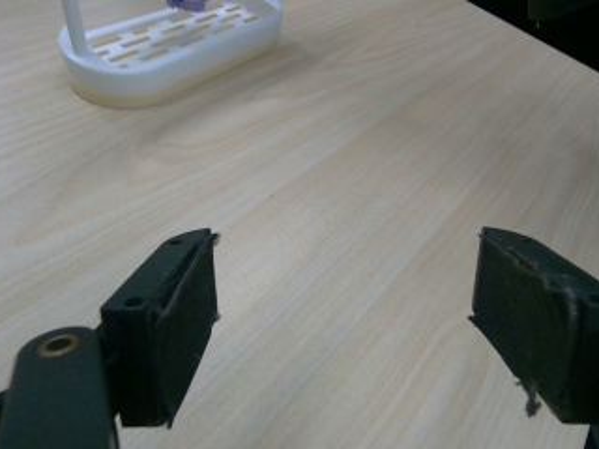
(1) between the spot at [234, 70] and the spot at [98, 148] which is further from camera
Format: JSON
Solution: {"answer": "spot at [234, 70]"}
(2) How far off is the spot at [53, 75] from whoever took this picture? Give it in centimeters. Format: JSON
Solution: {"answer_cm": 25.3}
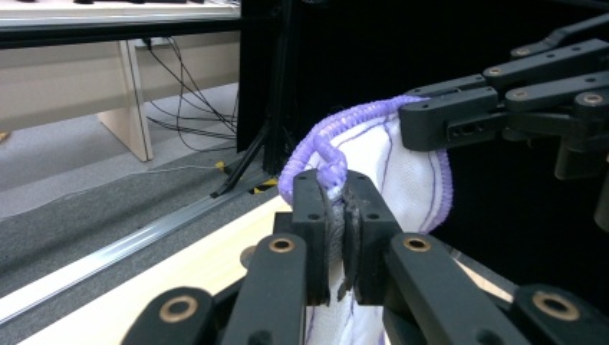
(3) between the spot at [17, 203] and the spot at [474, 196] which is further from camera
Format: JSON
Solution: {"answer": "spot at [17, 203]"}
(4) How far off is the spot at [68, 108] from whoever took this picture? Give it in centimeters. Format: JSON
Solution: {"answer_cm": 124.8}
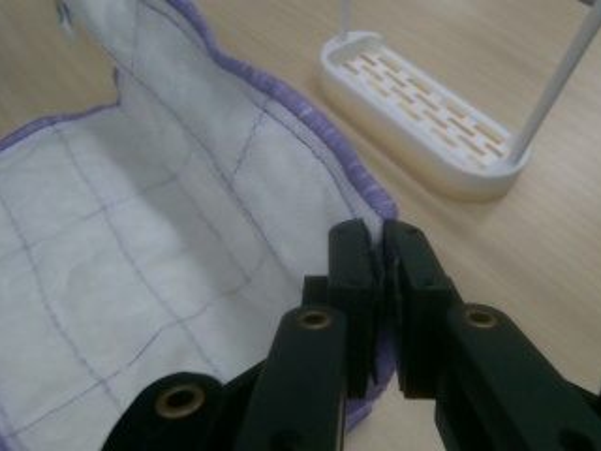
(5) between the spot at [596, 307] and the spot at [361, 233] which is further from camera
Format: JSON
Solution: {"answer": "spot at [596, 307]"}
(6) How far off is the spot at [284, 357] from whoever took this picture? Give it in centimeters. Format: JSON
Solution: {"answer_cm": 6.1}
